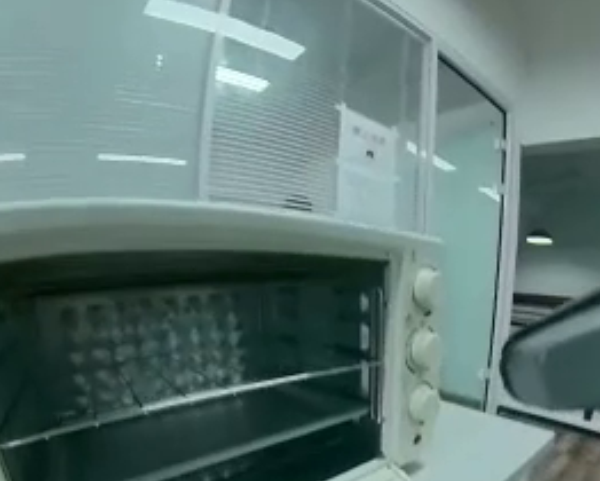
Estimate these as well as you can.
The z-distance from the camera to the spot at (x=305, y=200) is 1.37 m.
The segment joining the spot at (x=541, y=209) and the spot at (x=133, y=248) has a length of 5.86 m.
The spot at (x=541, y=209) is more remote from the camera than the spot at (x=259, y=330) by 4.22 m.
The spot at (x=99, y=427) and the spot at (x=548, y=92) differ in depth, and the closer of them is the spot at (x=99, y=427).
The estimated distance from the spot at (x=548, y=92) to the spot at (x=507, y=225) is 1.02 m.
Between the spot at (x=507, y=225) and the spot at (x=133, y=248), the lens is nearest to the spot at (x=133, y=248).
